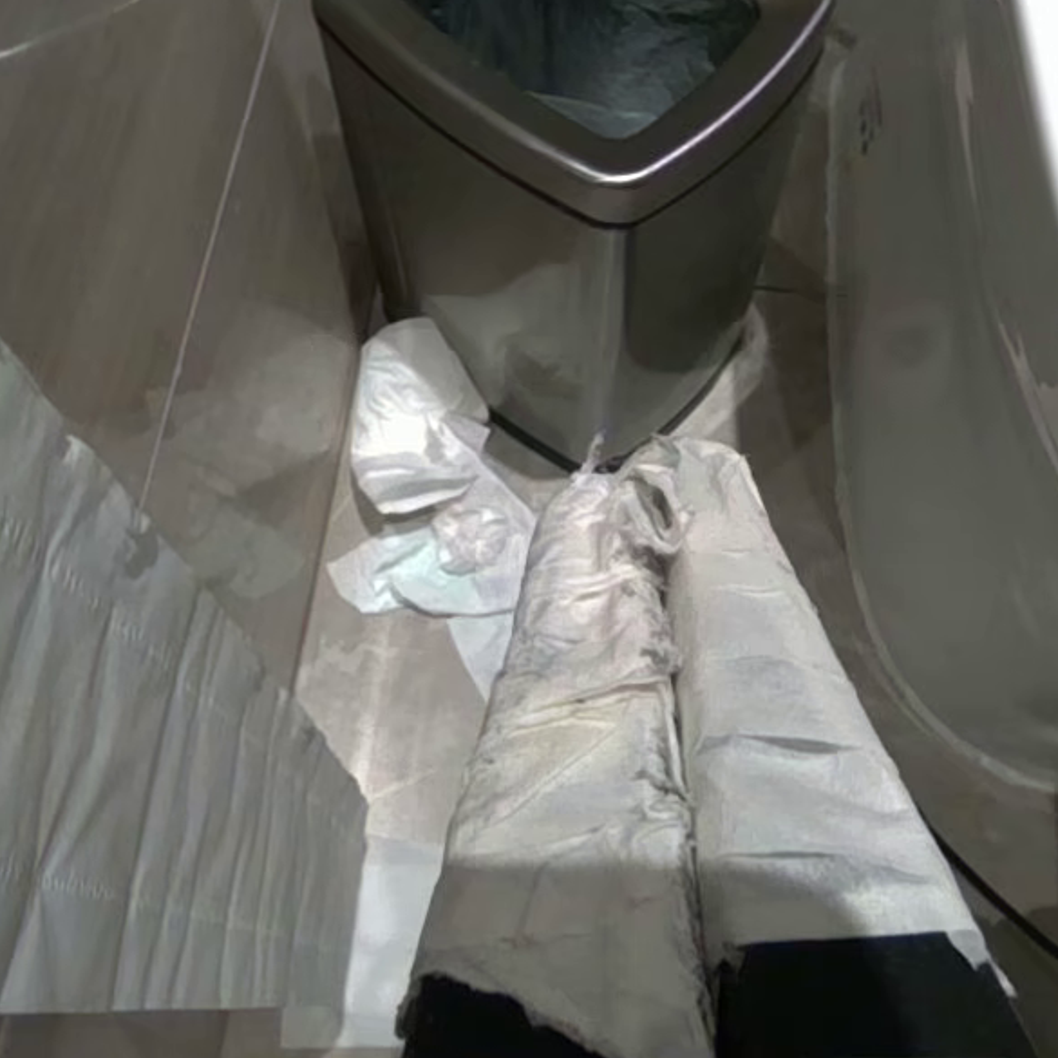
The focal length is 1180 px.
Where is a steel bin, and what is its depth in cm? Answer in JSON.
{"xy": [568, 158], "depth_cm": 50.2}
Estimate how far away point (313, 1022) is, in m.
0.613
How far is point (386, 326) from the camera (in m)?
0.768
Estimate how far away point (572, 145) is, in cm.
50.4
